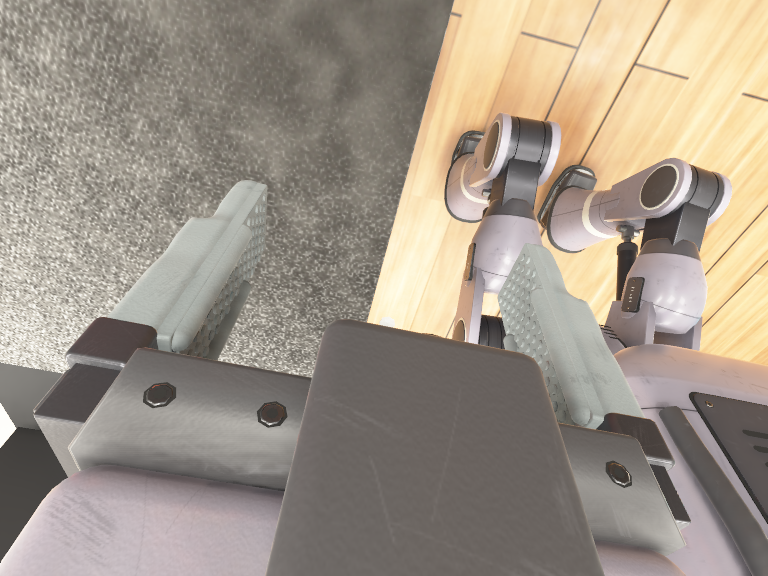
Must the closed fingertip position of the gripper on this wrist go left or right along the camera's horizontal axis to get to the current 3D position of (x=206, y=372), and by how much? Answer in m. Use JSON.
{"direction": "left", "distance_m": 0.033}

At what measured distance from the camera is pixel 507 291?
158 mm

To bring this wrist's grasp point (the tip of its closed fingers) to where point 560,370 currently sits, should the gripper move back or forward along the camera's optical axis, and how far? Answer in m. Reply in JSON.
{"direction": "back", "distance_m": 0.050}

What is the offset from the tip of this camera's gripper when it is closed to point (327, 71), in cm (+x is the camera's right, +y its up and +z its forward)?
(-4.8, 15.8, 17.4)

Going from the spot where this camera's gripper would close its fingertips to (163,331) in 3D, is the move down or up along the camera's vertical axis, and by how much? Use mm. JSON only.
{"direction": "down", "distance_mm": 26}

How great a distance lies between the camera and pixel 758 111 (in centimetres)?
100.7

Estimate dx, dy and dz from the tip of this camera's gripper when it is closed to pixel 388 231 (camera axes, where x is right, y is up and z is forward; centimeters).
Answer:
(0.2, 4.1, 26.4)

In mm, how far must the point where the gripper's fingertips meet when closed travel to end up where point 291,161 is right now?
260

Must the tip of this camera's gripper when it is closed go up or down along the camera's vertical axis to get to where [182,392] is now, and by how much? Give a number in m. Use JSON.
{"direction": "down", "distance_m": 0.033}

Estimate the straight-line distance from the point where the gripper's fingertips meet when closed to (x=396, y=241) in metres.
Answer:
1.150

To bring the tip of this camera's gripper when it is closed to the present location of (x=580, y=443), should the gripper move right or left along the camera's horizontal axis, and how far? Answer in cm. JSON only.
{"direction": "right", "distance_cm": 3.3}

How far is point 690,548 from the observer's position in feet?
0.859

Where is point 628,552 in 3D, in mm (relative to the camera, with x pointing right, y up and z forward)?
(37, -40, 63)

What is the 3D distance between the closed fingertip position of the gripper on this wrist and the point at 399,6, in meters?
0.238

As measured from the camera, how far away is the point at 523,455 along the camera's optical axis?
0.151 feet

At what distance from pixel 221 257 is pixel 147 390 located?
51 millimetres

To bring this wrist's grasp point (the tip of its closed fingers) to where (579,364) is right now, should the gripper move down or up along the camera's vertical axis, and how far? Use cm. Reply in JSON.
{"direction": "down", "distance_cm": 3.6}

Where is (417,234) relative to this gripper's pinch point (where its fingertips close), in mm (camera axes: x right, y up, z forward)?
(101, 150, 1122)

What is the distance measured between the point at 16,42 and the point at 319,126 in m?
0.247

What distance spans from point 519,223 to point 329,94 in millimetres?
417
